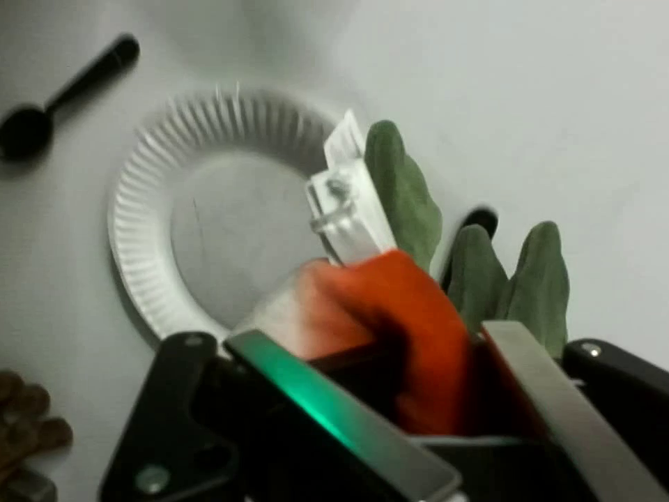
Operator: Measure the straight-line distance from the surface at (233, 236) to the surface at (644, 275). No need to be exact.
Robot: From the surface at (233, 236) to the surface at (644, 275) it is 11 inches.
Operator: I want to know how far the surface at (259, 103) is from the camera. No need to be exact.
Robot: The image puts the surface at (259, 103) at a depth of 13 inches.
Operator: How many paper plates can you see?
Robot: I can see one paper plate.
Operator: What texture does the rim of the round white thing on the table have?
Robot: Its rim is fluted, with ridges running all the way around.
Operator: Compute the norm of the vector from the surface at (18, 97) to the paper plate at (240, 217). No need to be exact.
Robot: Between the surface at (18, 97) and the paper plate at (240, 217), the distance is 8 inches.
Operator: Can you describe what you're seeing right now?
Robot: My gripper is at a soft orange object with green leaf-like pieces and a white tag-like part, above a pale surface with a paper plate and black utensils.
